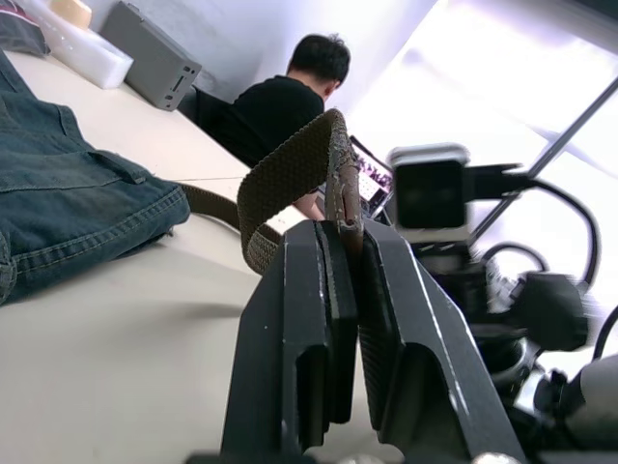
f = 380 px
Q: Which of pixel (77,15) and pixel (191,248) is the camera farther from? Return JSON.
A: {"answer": "pixel (77,15)"}
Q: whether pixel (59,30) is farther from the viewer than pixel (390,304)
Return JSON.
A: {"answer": true}
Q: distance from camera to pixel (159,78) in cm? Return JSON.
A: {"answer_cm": 72.3}
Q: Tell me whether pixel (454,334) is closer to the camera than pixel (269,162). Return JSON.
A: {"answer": true}
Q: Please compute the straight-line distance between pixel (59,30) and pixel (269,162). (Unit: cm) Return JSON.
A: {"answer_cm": 58.4}
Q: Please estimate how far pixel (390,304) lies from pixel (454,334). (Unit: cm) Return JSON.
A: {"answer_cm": 1.1}
